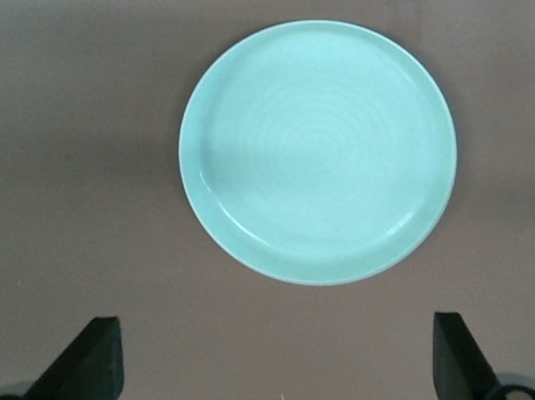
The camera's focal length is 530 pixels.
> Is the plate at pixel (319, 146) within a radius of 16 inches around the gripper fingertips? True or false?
true
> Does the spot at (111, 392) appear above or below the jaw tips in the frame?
below
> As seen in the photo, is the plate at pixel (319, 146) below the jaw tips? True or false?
false
